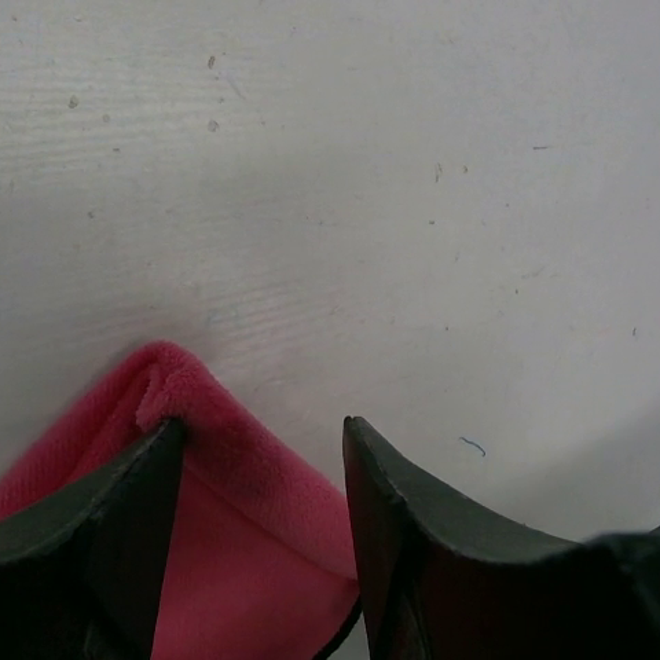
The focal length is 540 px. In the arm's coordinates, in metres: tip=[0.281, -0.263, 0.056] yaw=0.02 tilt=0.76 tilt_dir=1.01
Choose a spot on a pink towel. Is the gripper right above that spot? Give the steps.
Pink towel: pixel (261, 585)
Where the gripper would land: (223, 389)
Gap right in the picture ≈ 0.014 m
Gap up in the picture ≈ -0.081 m
Picture right, in the arm's axes = (cos(yaw), sin(yaw)) = (cos(0.02), sin(0.02)) = (1.000, 0.020)
Picture up, in the arm's axes = (-sin(yaw), cos(yaw)) = (-0.020, 1.000)
Move = gap right × picture right + gap up × picture up = 0.014 × (1.000, 0.020) + (-0.081) × (-0.020, 1.000) = (0.016, -0.081) m
Goal = tip + move = (0.281, -0.263) + (0.016, -0.081) = (0.297, -0.344) m
Length of the move = √(0.016² + (-0.081)²) = 0.083 m
Lined up (within 0.02 m)? 0.083 ≥ 0.02, so no
